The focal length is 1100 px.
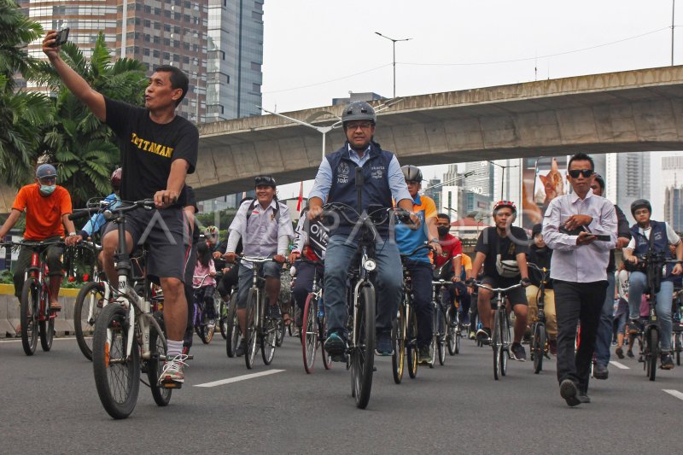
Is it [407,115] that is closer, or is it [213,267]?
[213,267]

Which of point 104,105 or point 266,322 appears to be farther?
point 266,322

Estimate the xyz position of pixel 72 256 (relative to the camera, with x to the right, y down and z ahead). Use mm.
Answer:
(-7178, 774, 29391)

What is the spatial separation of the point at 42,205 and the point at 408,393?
4.68 meters

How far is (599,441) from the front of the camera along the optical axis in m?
5.81

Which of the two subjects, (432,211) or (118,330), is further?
(432,211)

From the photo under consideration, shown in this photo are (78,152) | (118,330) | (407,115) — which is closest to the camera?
(118,330)

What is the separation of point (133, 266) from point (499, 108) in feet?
104

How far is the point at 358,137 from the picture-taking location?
7.90 m

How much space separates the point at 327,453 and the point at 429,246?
4427 mm

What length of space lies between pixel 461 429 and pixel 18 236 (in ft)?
95.8

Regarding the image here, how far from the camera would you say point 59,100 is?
3256 cm

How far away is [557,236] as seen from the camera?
8.05 m

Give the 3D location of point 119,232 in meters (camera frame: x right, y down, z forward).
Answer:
(-1.24, 0.03, 6.19)

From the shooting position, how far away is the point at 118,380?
590 cm

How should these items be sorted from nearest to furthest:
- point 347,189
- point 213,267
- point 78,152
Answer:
point 347,189 < point 213,267 < point 78,152

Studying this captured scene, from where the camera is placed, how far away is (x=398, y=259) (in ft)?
25.4

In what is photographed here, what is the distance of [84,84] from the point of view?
21.2 feet

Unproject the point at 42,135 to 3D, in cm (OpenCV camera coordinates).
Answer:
(-884, -272, 3256)

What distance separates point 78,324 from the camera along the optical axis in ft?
32.0

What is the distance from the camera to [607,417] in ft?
23.2

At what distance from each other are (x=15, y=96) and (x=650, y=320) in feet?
62.0

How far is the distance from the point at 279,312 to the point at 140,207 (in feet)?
17.8
